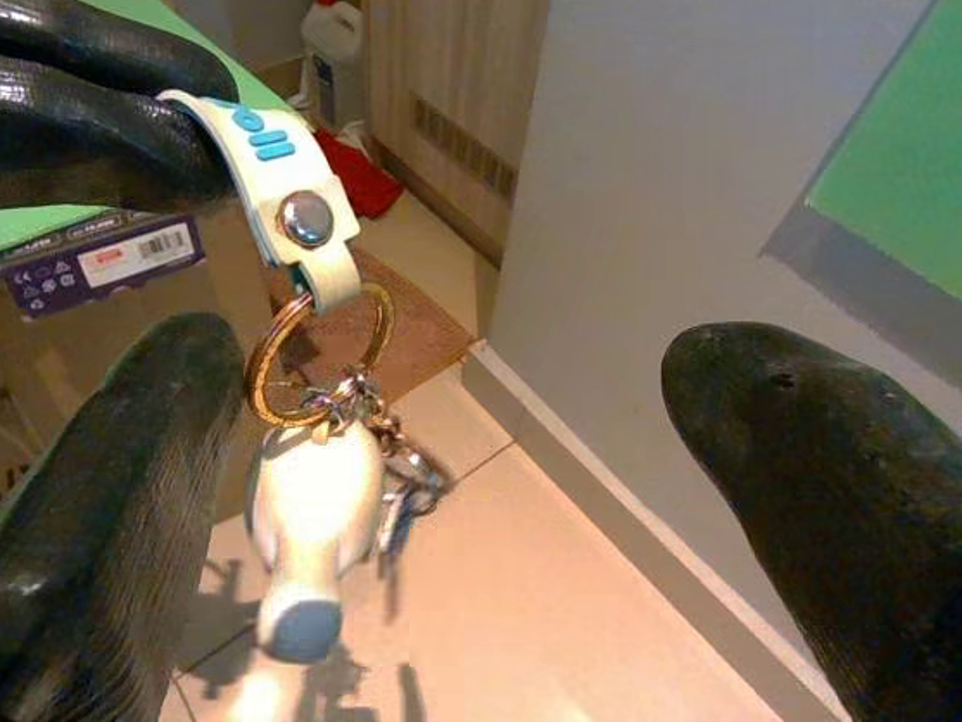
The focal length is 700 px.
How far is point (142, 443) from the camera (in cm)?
6.9
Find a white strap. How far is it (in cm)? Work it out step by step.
Pixel: (273, 156)
Edges: (226, 102), (352, 296)
Size in pixels = √((352 - 226)² + (296 - 102)²) = 231 px
Physical size ≈ 3.4 cm
Distance = focal length × physical size / size in pixels = 700 × 3.4 / 231 = 10.3 cm
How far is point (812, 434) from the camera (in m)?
0.072
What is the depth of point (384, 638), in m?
0.792
